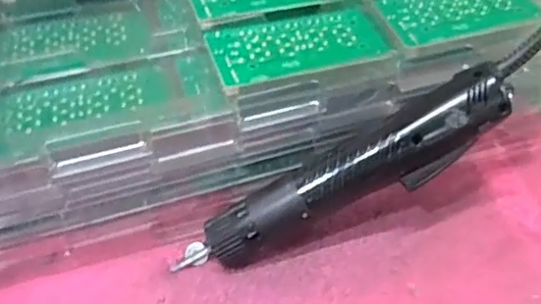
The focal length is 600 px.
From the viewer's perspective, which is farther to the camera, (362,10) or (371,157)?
(362,10)

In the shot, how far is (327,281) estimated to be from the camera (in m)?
0.363

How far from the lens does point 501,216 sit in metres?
0.386

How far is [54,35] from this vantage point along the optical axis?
422mm

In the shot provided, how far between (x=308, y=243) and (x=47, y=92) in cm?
18.4

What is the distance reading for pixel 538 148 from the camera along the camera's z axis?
0.425m

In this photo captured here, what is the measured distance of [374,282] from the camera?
0.361 metres

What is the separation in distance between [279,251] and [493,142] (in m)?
0.183

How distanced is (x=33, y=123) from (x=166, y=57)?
0.090m

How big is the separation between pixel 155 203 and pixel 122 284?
5.2 centimetres

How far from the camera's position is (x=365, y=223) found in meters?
0.391

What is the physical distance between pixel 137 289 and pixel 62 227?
5.8 centimetres

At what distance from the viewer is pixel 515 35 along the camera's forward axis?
36.4 centimetres

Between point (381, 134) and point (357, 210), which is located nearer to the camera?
point (381, 134)

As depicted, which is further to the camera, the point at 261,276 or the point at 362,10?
the point at 362,10

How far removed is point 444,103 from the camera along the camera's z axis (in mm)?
342

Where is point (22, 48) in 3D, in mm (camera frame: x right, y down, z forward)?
(-158, -66, 411)

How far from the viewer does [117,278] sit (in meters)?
0.373

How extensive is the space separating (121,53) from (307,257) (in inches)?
7.09

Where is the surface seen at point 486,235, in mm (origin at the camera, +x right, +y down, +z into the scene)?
(141, 55, 376)

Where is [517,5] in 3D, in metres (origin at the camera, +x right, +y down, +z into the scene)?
(0.171, -0.102, 0.401)
